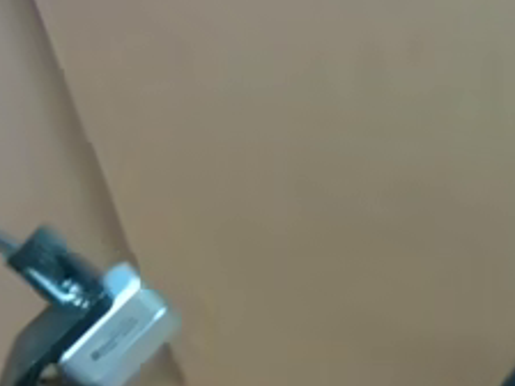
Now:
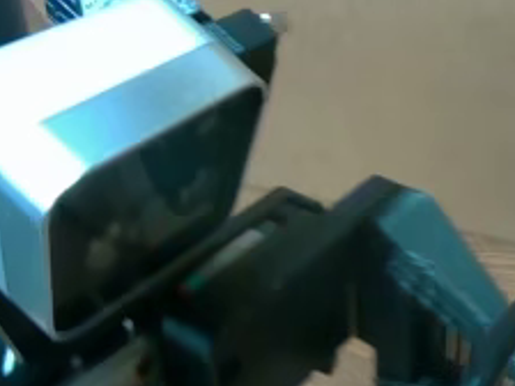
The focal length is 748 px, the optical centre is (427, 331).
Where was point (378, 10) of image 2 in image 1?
[425, 307]
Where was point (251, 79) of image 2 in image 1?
moved
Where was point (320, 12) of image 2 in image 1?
[377, 299]
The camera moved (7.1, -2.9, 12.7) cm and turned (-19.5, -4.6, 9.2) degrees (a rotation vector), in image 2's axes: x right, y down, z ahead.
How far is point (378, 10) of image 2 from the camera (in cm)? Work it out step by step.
In image 1: (425, 307)
Lens distortion: small
Without the rotation = (425, 307) rotated by (19.5, 4.6, -9.2) degrees = (462, 35)
Parallax in x = 462 − 378 = 84 px
Pixels from centre = 462 − 427 = 35 px
Depth = (focal length × move right − pixels from centre × move ahead) / parallax = (748 × 7.1 − 35 × 12.7) / 84 = (5310.8 − 444.5) / 84 = 4866.3 / 84 = 57.9 cm
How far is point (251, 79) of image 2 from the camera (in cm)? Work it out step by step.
In image 1: it moved, so can't triangulate
Estimated depth ≈ 12.4 cm
